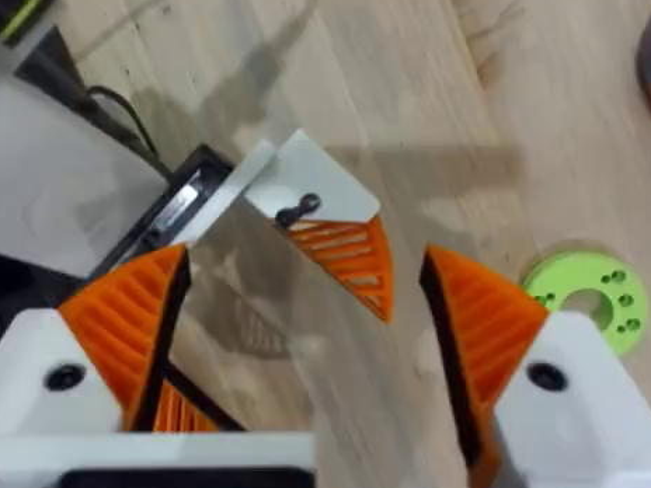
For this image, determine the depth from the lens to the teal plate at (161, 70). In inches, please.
not in view
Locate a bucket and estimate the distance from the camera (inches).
not visible
